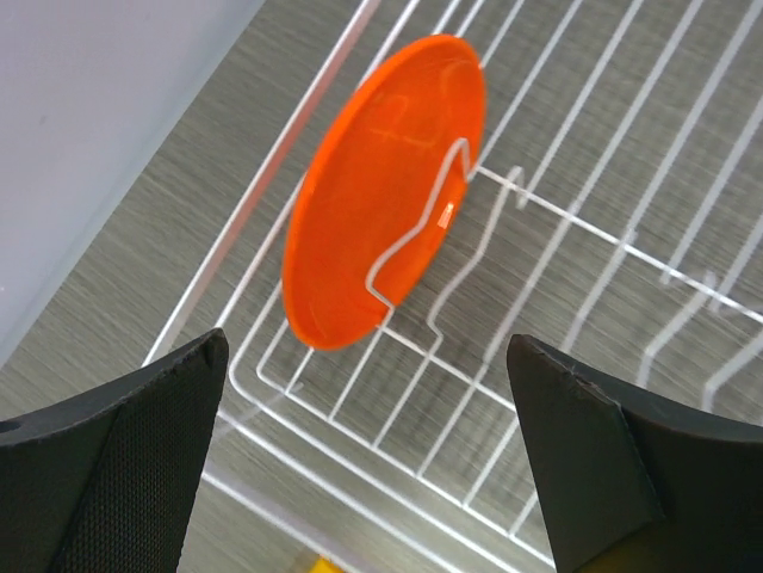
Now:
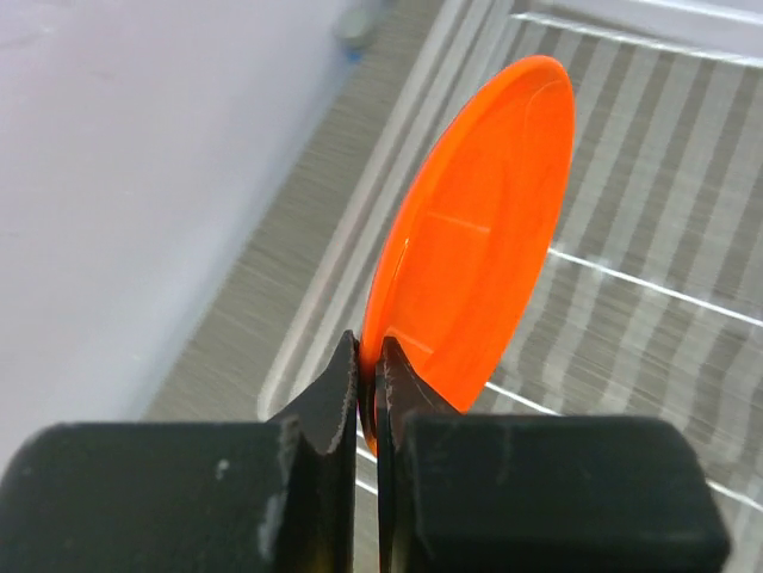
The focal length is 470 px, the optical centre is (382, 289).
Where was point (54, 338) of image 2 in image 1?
out of view
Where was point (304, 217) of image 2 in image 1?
[239, 126]
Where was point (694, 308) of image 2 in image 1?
[712, 310]
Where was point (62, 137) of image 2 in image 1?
out of view
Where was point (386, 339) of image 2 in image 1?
on the gripper
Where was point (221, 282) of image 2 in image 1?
[120, 198]
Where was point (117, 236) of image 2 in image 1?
out of view
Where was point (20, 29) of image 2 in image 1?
out of view
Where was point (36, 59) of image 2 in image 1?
out of view
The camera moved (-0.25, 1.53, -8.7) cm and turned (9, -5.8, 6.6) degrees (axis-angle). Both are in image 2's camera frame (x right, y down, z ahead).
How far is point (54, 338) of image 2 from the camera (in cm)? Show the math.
Match in image 1: out of view, so can't triangulate
Depth ≈ 32.3 cm
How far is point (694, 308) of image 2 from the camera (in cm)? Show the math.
Match in image 1: (712, 310)
Lens distortion: small
Without the rotation = (712, 310) rotated by (-9, 5.8, -6.6) degrees = (799, 345)
Disparity in x = 799 - 694 = 105 px
Pixels from centre = 799 - 382 = 417 px
Depth = (focal length · move right - pixels from centre · move ahead) / disparity = (470 · (-0.25) - 417 · (-8.7)) / 105 = (-117.5 - (-3627.9)) / 105 = 3510.4 / 105 = 33.4 cm
